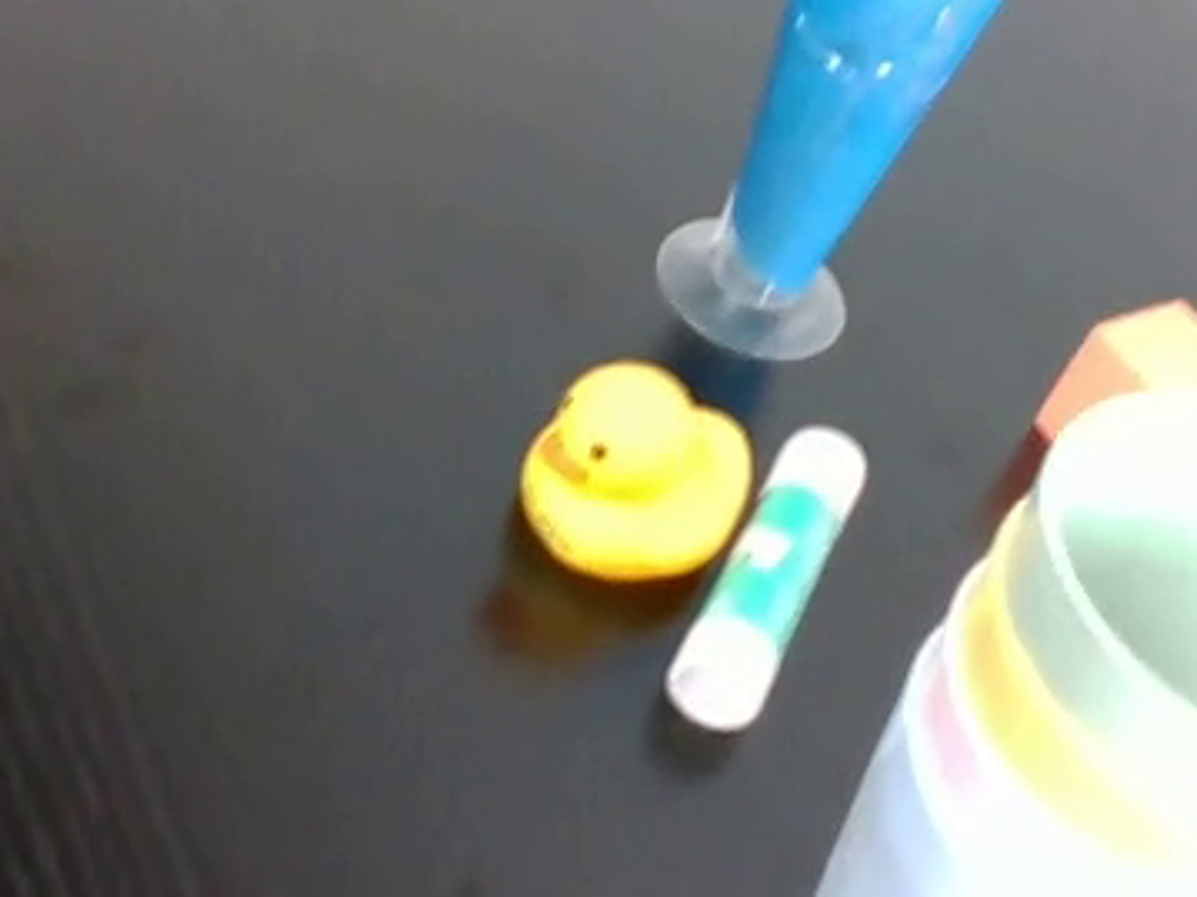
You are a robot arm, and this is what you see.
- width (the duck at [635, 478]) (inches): 1.8
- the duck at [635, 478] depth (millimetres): 425
